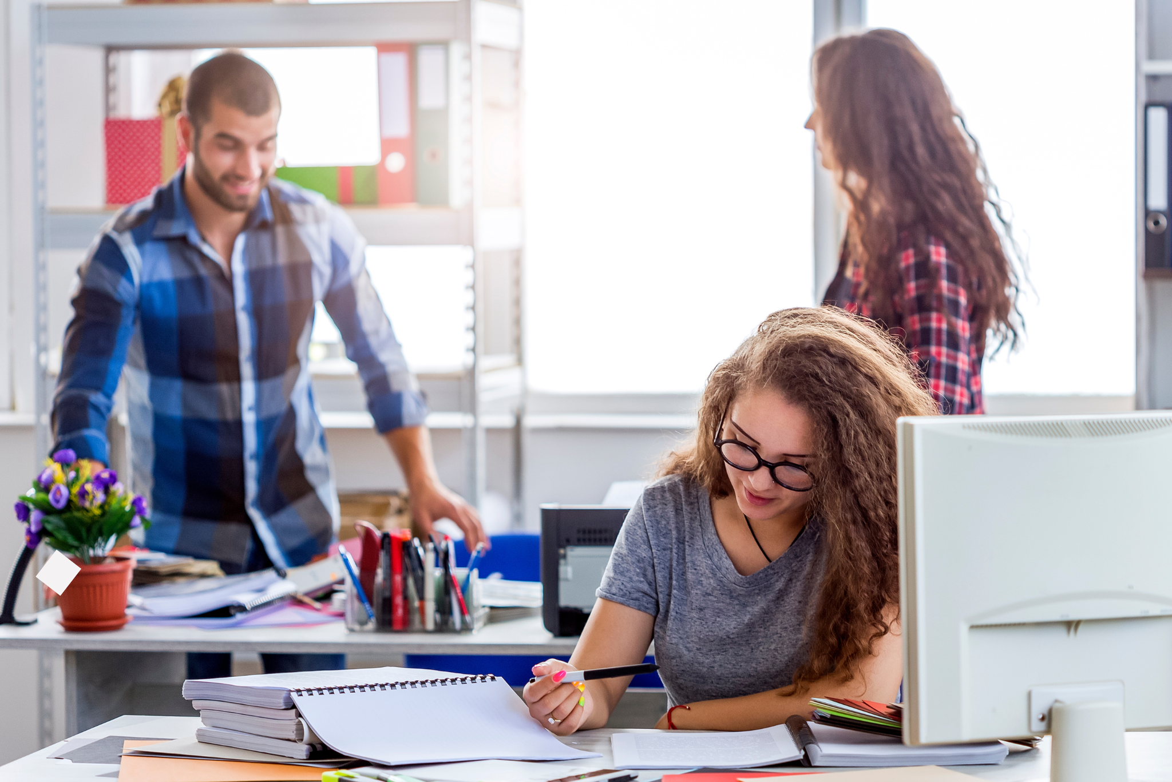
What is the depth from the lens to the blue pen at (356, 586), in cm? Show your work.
Edge pixels: (341, 544), (371, 622)
Real size across the line of sight: about 12.2 cm
Size in pixels = sqrt((371 - 341)^2 + (622 - 544)^2) = 84 px
Focal length: about 2650 px
Depth = focal length * real size / size in pixels = 2650 * 12.2 / 84 = 384.9 cm
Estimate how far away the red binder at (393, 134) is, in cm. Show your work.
Edge pixels: (391, 44), (396, 203)
Real size across the line of sight: about 27.4 cm
Size in pixels = sqrt((396 - 391)^2 + (203 - 44)^2) = 159 px
Depth = focal length * real size / size in pixels = 2650 * 27.4 / 159 = 456.7 cm
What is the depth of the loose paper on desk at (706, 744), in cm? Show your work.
Edge pixels: (612, 752), (795, 744)
Real size across the line of sight: about 22.7 cm
Size in pixels = sqrt((795 - 612)^2 + (752 - 744)^2) = 183 px
Depth = focal length * real size / size in pixels = 2650 * 22.7 / 183 = 328.7 cm
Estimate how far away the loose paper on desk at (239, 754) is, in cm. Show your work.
Edge pixels: (138, 746), (353, 759)
Real size across the line of sight: about 26.7 cm
Size in pixels = sqrt((353 - 138)^2 + (759 - 746)^2) = 215 px
Depth = focal length * real size / size in pixels = 2650 * 26.7 / 215 = 329.1 cm
